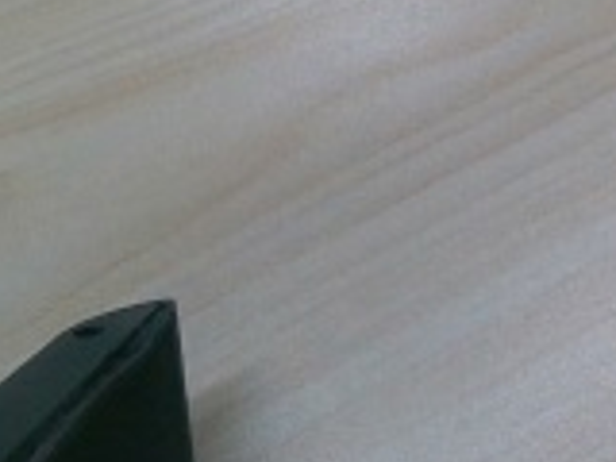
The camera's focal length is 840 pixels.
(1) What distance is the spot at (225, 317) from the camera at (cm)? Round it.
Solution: 12 centimetres
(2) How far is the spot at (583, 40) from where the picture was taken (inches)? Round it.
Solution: 5 inches
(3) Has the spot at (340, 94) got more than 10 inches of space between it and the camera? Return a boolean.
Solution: false
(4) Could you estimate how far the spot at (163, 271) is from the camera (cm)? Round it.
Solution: 12 centimetres
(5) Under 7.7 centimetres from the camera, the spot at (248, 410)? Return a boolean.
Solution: false
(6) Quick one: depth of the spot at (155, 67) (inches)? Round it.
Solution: 6 inches
